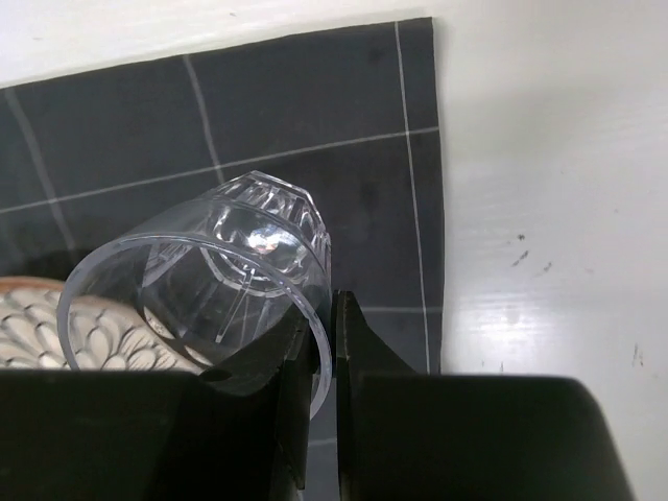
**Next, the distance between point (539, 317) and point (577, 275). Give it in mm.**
Going straight from point (539, 317) to point (577, 275) covers 30 mm.

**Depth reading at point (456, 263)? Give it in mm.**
Looking through the camera, point (456, 263) is about 213 mm away.

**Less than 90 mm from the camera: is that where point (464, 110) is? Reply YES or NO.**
NO

